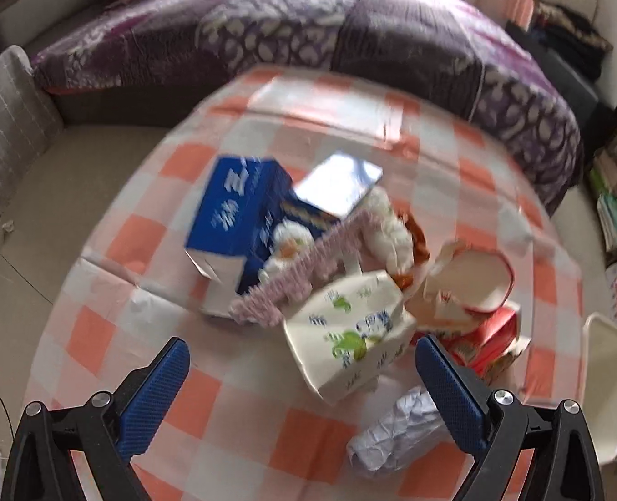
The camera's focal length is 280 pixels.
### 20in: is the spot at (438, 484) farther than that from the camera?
No

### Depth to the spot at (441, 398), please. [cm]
It's 8.1cm away.

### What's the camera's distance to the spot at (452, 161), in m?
Looks like 0.312m.

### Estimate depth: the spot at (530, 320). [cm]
The camera is 22.8cm from the spot at (530, 320).

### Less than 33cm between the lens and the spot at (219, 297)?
Yes

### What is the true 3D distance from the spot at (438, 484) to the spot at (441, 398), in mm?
approx 179mm

